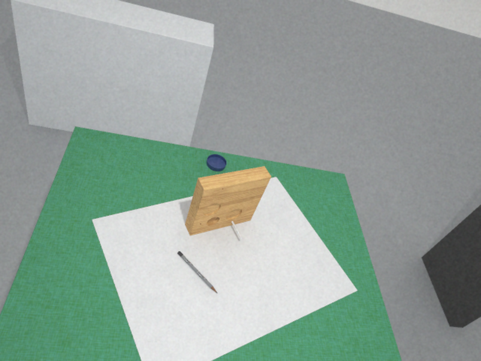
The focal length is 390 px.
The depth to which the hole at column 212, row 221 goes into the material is 0.011 meters.
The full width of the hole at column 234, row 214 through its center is 0.047 meters.
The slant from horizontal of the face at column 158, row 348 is 0 deg.
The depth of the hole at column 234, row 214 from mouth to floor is 0.007 meters.
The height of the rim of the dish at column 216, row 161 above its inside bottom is 0.011 meters.
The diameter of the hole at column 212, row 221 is 0.037 meters.
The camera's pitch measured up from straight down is 46 deg.
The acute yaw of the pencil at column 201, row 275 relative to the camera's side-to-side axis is 43 deg.
